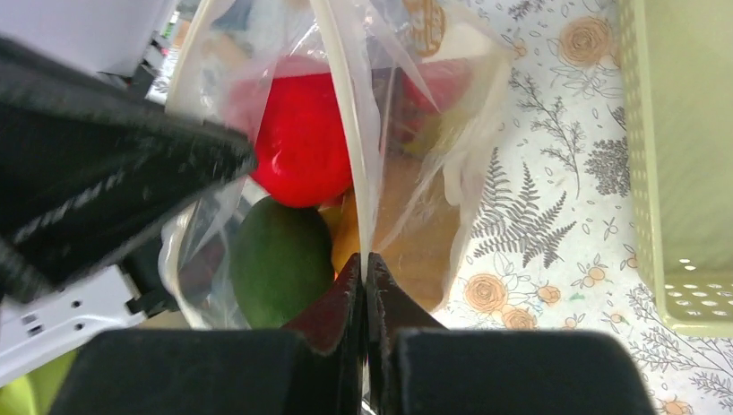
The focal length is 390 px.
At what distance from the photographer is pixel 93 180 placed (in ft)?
0.39

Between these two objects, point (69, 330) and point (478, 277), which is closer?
point (69, 330)

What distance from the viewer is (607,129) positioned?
0.32m

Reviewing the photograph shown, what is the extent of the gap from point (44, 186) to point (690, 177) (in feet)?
1.31

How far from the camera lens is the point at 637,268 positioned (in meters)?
0.33

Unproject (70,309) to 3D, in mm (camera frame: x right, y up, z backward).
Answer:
(-240, -83, -310)

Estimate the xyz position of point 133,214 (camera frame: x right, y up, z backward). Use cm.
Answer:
(-8.0, -0.2, -13.3)

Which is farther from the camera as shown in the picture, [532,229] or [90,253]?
[532,229]

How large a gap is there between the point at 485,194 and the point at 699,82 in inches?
7.12

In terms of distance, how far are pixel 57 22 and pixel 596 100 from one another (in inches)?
22.89

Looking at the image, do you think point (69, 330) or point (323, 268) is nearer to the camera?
point (323, 268)

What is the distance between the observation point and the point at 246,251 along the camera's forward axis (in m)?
0.20

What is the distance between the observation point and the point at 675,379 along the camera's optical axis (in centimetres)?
32.7

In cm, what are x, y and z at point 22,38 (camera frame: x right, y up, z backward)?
(-38.7, 19.1, -43.7)

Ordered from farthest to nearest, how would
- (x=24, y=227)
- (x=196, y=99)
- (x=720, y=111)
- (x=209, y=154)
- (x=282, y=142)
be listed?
1. (x=720, y=111)
2. (x=282, y=142)
3. (x=196, y=99)
4. (x=209, y=154)
5. (x=24, y=227)

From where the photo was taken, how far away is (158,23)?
50.0 cm

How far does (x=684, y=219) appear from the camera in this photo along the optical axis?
309 mm

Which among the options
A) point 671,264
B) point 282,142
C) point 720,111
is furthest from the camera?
point 671,264

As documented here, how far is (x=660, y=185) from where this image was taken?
1.026ft

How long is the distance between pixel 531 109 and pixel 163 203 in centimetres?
31.1

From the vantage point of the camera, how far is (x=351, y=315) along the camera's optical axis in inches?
3.47

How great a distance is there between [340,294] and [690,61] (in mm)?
350

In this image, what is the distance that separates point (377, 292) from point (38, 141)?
0.329 feet
